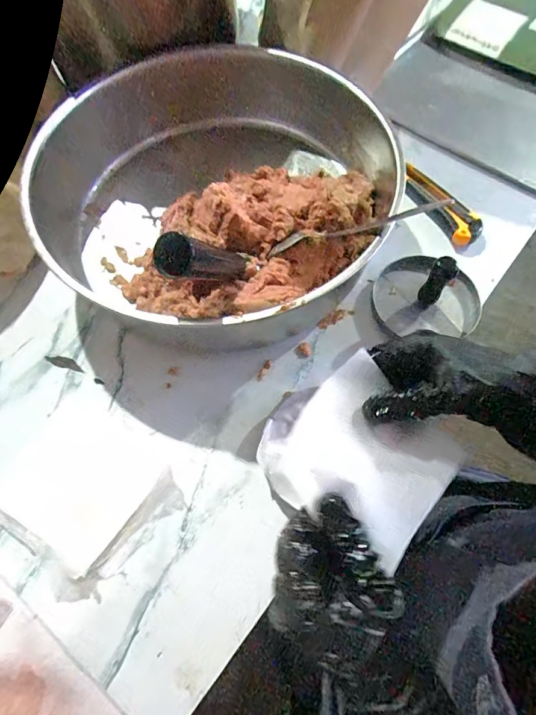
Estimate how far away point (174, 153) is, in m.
0.386
